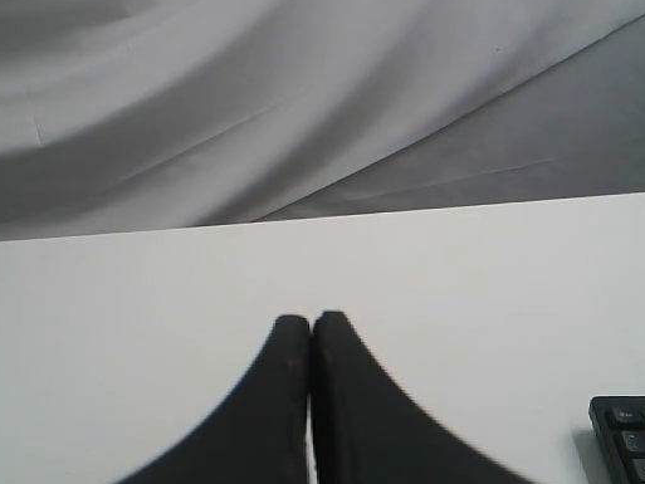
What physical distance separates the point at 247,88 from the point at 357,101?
0.202m

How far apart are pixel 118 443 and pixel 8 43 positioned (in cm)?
89.5

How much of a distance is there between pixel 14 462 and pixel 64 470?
38mm

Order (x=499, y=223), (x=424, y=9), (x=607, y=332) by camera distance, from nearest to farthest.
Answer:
(x=607, y=332), (x=499, y=223), (x=424, y=9)

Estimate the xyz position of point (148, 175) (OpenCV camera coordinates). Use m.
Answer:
(-0.332, -0.128, 1.172)

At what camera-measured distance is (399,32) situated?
1.054 m

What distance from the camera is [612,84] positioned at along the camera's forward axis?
108.7 centimetres

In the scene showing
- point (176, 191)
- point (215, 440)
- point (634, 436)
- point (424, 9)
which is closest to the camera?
point (215, 440)

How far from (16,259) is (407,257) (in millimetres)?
403

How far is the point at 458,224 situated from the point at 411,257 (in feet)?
0.224

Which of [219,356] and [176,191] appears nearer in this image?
[219,356]

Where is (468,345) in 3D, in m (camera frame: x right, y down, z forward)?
(0.099, 0.070, 0.428)

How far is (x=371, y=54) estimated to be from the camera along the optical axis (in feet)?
3.524

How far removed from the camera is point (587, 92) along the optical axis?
3.590 ft

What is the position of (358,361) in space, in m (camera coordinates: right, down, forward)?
(0.006, 0.019, 0.098)

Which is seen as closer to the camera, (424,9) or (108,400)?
(108,400)

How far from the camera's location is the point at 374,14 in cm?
104.2

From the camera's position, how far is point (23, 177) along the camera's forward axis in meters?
1.144

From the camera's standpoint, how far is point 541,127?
1.134 metres

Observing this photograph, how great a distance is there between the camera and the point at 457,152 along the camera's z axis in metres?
1.165

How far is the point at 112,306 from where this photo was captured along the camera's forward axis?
0.538 metres

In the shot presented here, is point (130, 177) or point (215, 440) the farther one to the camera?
point (130, 177)

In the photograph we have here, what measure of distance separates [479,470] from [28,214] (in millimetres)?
1264
